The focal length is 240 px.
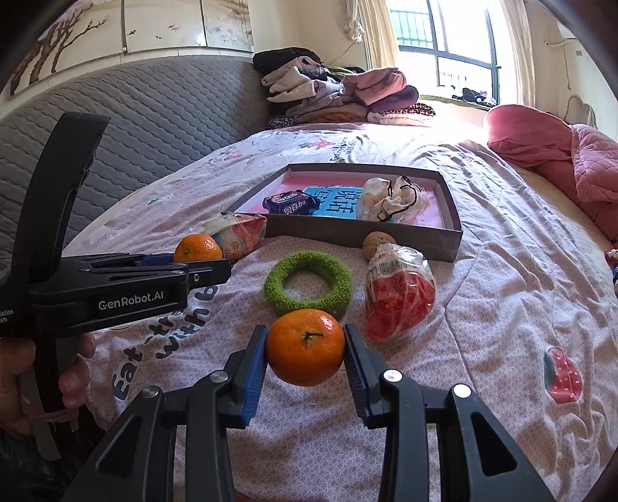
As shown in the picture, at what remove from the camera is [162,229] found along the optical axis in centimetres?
36.1

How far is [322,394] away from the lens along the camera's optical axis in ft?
0.455

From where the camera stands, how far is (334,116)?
111.6 centimetres

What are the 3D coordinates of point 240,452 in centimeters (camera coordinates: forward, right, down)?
(10.8, -4.0, 11.0)

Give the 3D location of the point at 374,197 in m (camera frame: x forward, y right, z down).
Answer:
(0.263, 0.079, -0.086)

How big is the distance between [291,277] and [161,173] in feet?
2.617

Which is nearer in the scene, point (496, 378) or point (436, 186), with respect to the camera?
point (496, 378)

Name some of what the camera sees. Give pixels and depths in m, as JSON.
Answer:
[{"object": "short green stem", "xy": [308, 336], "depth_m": 0.098}]

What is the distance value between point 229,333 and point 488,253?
0.927 ft

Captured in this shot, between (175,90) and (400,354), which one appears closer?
(400,354)

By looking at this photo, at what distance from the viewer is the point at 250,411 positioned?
0.069 m

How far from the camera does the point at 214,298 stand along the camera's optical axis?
0.214 m

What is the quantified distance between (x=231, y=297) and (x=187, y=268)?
0.085 meters

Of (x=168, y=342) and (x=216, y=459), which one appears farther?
(x=168, y=342)

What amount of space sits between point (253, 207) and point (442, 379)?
345 millimetres

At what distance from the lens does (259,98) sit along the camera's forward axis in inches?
45.01

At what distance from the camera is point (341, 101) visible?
1.096m

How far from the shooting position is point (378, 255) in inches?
6.54
